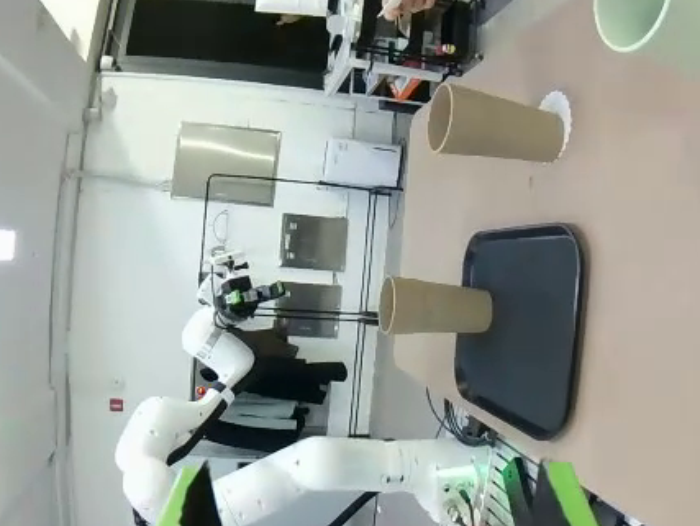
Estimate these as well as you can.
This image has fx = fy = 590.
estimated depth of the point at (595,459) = 0.6 meters.
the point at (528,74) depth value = 0.8 meters.
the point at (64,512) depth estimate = 4.3 meters.
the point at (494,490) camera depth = 1.1 meters.
